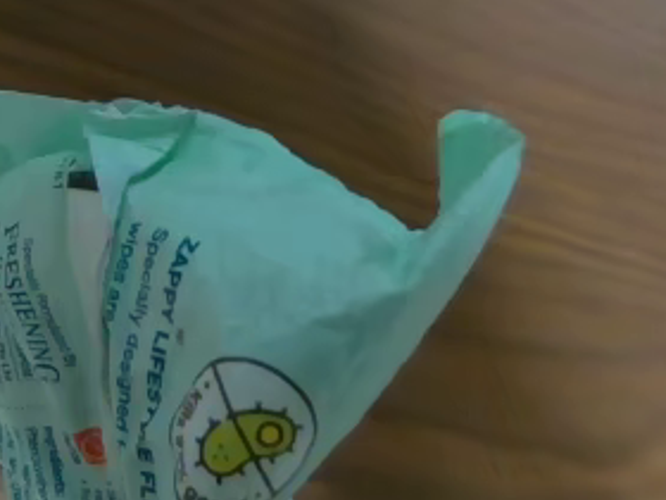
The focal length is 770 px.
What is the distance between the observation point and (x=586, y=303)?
0.280m

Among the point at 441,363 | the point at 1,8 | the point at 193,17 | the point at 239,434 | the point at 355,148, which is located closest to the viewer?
the point at 239,434

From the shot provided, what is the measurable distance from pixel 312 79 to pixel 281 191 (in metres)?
0.127

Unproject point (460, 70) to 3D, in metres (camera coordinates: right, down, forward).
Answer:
(0.035, -0.052, 0.239)

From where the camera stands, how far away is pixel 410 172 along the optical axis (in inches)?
8.92

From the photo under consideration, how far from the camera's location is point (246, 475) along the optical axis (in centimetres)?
7.0

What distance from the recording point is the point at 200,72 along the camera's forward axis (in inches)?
7.16

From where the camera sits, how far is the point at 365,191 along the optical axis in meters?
0.216

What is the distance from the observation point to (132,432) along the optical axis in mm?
73

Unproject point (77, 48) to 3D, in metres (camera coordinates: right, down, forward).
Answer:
(-0.055, -0.044, 0.161)

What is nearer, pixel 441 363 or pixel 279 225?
pixel 279 225

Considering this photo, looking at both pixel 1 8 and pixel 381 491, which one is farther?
pixel 381 491

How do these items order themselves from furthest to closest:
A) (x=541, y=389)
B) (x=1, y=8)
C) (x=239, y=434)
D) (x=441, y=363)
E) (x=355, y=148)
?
(x=541, y=389) > (x=441, y=363) > (x=355, y=148) > (x=1, y=8) > (x=239, y=434)

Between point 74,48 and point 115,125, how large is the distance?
8.5 cm

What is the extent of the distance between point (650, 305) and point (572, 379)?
0.050 m

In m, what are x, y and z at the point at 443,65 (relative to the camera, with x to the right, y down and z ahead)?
(0.030, -0.052, 0.235)

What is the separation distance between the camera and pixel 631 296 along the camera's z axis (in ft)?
0.975

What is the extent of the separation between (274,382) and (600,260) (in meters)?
0.235

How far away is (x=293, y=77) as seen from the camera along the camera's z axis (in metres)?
0.200

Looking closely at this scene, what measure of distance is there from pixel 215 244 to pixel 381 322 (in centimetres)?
1.8

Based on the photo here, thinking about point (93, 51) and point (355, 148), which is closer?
point (93, 51)

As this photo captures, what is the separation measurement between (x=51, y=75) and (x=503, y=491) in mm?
186

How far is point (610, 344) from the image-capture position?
0.289m
